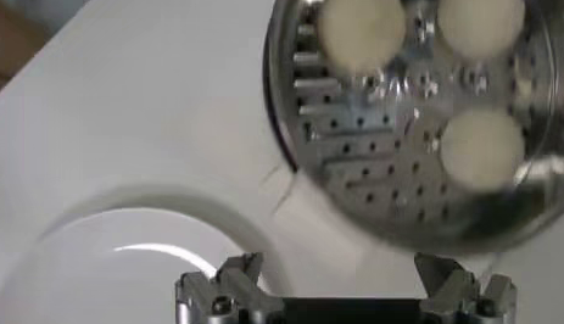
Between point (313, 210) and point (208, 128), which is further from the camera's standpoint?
point (208, 128)

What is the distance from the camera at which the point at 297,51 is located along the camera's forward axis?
1.154ft

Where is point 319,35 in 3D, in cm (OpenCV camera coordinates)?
(3.3, -10.9, 34.4)

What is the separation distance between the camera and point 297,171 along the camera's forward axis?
306 millimetres

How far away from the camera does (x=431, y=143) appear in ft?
1.197

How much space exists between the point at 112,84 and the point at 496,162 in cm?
41.7

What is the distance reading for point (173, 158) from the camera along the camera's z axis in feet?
1.598

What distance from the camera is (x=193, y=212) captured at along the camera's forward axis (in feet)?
1.609

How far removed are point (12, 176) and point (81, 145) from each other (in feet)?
0.257

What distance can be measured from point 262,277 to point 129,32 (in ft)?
1.079

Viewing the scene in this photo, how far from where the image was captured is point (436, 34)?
0.363m

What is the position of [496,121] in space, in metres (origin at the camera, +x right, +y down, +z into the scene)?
(0.187, -0.036, 0.330)

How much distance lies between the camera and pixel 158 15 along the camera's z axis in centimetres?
48.2

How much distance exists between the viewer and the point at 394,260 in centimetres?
51.5

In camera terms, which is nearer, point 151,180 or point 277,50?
point 277,50

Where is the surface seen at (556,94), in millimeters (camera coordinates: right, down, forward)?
(267, -66, 362)

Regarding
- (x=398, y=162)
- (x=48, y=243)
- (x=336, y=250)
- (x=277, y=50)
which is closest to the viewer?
(x=277, y=50)

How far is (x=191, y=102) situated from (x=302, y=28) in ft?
0.627

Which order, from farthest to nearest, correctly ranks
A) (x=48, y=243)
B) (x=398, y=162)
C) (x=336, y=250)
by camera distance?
1. (x=48, y=243)
2. (x=398, y=162)
3. (x=336, y=250)

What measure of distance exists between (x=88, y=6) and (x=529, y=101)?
48.8 cm

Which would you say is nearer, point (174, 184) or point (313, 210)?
point (313, 210)

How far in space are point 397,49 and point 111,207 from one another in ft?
1.189

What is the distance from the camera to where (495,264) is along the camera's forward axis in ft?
1.730
